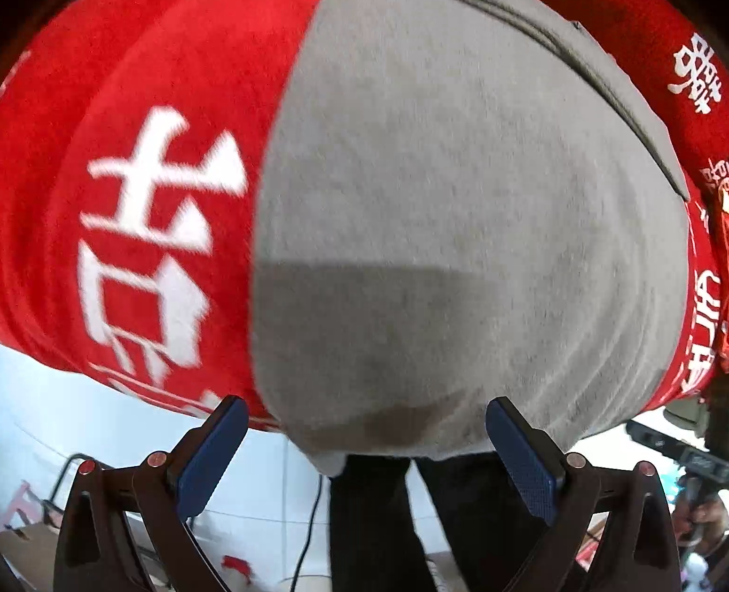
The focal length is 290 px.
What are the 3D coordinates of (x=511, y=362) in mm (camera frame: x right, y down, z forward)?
(74, 32, 130)

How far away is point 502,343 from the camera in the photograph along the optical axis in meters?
0.13

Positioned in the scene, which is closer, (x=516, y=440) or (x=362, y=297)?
(x=516, y=440)

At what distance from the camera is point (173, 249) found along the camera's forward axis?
0.10 meters

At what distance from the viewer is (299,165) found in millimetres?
99

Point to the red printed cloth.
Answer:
(128, 181)

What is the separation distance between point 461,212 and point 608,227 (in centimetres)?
9.2

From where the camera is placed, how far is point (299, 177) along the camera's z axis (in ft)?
0.33

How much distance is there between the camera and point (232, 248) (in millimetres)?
103

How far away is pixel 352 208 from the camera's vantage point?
0.10 meters

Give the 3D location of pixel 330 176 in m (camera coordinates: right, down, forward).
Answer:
(-0.013, -0.044, 0.101)

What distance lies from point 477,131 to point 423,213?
0.142 feet

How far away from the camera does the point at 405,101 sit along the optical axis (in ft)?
0.31

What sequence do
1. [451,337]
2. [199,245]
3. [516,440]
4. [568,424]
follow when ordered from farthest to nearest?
[568,424] > [451,337] > [199,245] > [516,440]

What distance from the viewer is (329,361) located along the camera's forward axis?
123mm

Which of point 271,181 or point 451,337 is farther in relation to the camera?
point 451,337

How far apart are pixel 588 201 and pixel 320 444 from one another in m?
0.19
